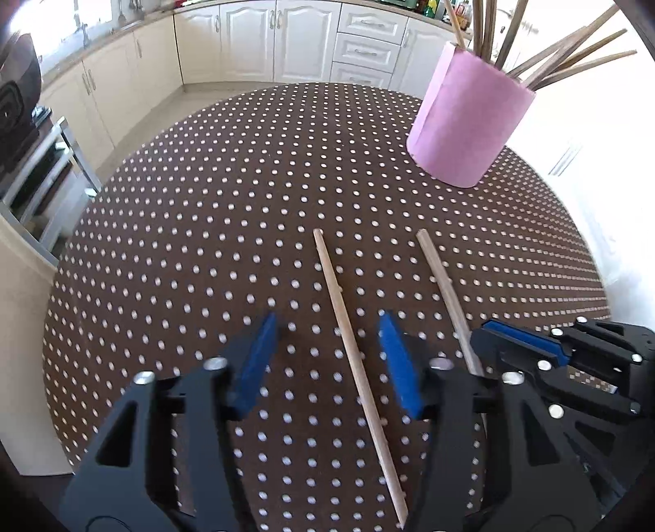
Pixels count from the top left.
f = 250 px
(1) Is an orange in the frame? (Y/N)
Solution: N.
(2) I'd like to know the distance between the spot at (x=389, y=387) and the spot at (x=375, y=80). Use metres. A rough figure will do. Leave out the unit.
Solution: 1.79
